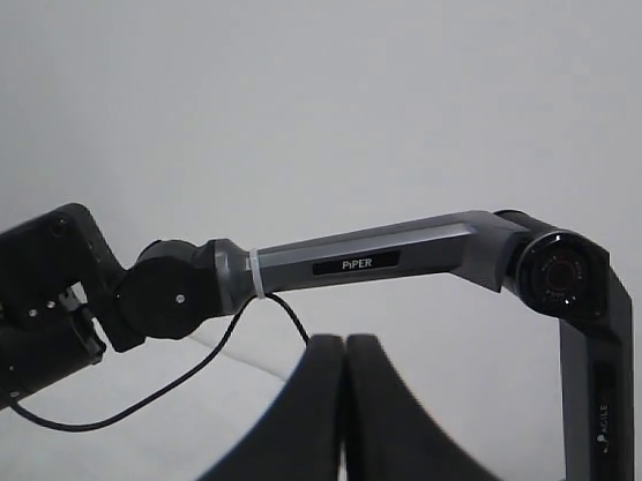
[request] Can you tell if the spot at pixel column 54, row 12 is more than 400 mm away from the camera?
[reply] yes
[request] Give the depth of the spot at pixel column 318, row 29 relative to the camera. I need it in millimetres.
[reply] That's 684 mm.
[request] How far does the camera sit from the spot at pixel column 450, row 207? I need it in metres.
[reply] Around 0.680 m.
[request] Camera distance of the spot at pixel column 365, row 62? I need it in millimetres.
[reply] Depth: 672 mm.
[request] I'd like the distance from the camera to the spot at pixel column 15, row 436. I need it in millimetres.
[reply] About 560 mm from the camera.
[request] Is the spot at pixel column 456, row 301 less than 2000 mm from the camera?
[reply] yes
